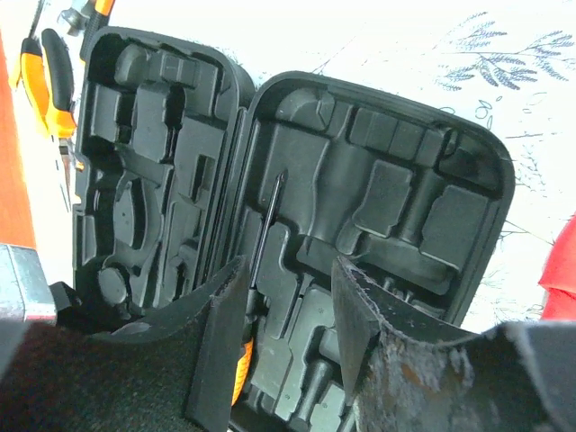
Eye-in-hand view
[request] With the tool case at [399, 186] as the reference, is the screwdriver at [96, 18] to its left or right in the image?
A: left
B: right
[reply] A
[request] Moving the tool case at [399, 186] toward the screwdriver at [96, 18]: up or down, as seen in the picture?
A: up
B: down
[reply] A
[request] Would advancing the gripper 11 centimeters along its pointing direction leave the fingertips short of the point level with the tool case at [399, 186]?
A: No
B: Yes
[reply] A
